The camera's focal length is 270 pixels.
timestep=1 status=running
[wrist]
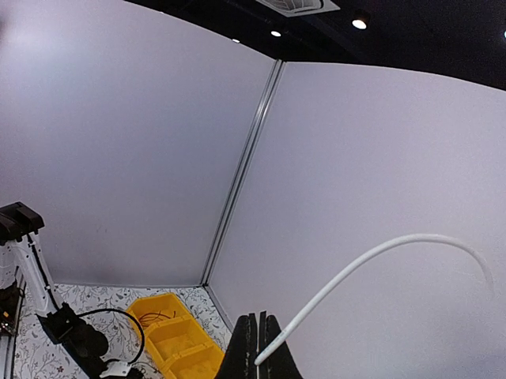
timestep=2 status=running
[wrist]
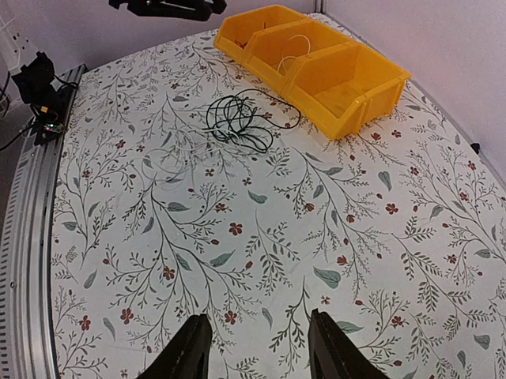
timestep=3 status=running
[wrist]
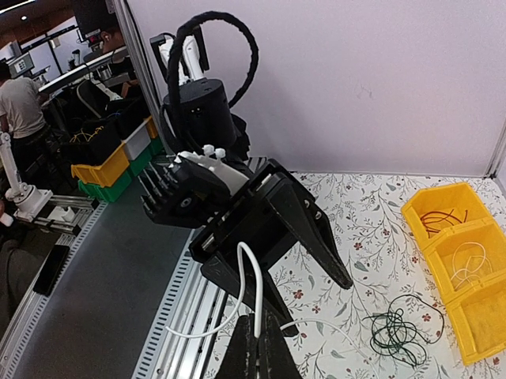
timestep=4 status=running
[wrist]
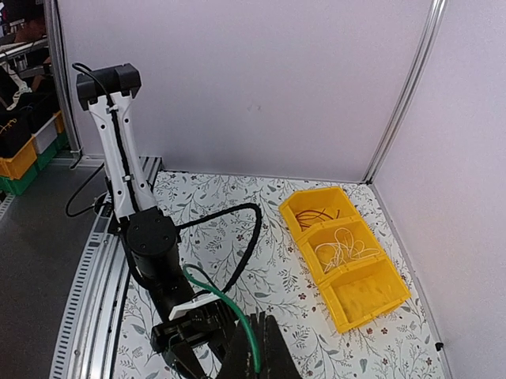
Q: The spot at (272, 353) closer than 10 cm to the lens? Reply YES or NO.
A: YES
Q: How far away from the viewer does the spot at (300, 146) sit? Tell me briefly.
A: 84.3 cm or so.
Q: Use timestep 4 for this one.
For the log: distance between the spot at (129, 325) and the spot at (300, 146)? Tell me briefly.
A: Roughly 68.9 cm.
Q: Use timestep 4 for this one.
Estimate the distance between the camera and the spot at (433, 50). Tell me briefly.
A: Depth: 57.3 cm.
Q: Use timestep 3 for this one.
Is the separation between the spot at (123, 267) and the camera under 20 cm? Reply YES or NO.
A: NO
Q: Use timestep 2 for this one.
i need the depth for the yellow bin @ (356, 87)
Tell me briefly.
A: 44.8 cm or so.
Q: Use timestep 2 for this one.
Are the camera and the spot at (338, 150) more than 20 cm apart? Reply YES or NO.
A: YES
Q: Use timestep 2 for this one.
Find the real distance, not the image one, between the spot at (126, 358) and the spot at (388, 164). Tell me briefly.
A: Estimated: 42.1 cm.
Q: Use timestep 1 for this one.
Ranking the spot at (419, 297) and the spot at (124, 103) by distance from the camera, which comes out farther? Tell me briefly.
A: It would be the spot at (124, 103).
